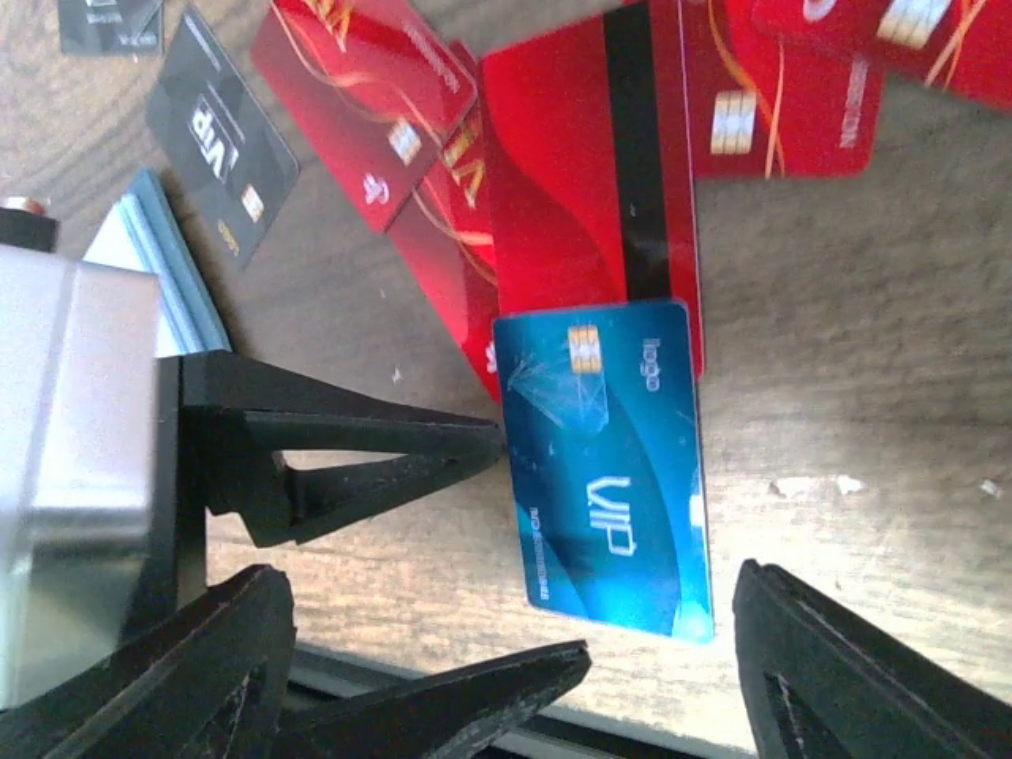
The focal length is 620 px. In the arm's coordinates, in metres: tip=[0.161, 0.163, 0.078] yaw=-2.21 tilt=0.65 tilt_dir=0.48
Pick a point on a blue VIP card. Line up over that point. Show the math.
Blue VIP card: pixel (598, 386)
Where the gripper would land: (669, 484)
Gap right in the image ≈ -0.020 m
Gap up in the image ≈ 0.021 m
Image right, in the arm's axes = (cos(yaw), sin(yaw)) = (cos(-2.21), sin(-2.21)) = (-0.597, -0.803)
Image up, in the arm's axes = (-sin(yaw), cos(yaw)) = (0.803, -0.597)
Move = gap right * image right + gap up * image up = -0.020 * (-0.597, -0.803) + 0.021 * (0.803, -0.597) = (0.029, 0.004) m
Goal = tip + move = (0.161, 0.163) + (0.029, 0.004) = (0.190, 0.167) m
Distance to move = sqrt(0.029^2 + 0.004^2) = 0.029 m
Already lined up (within 0.02 m)? 0.029 >= 0.02, so no
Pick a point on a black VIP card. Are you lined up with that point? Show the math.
Black VIP card: pixel (226, 151)
Where the gripper would land: (669, 484)
Gap right in the image ≈ -0.169 m
Gap up in the image ≈ 0.095 m
Image right, in the arm's axes = (cos(yaw), sin(yaw)) = (cos(-2.21), sin(-2.21)) = (-0.597, -0.803)
Image up, in the arm's axes = (-sin(yaw), cos(yaw)) = (0.803, -0.597)
Move = gap right * image right + gap up * image up = -0.169 * (-0.597, -0.803) + 0.095 * (0.803, -0.597) = (0.177, 0.079) m
Goal = tip + move = (0.161, 0.163) + (0.177, 0.079) = (0.338, 0.242) m
Distance to move = sqrt(0.177^2 + 0.079^2) = 0.194 m
Lined up (within 0.02 m)? 0.194 >= 0.02, so no
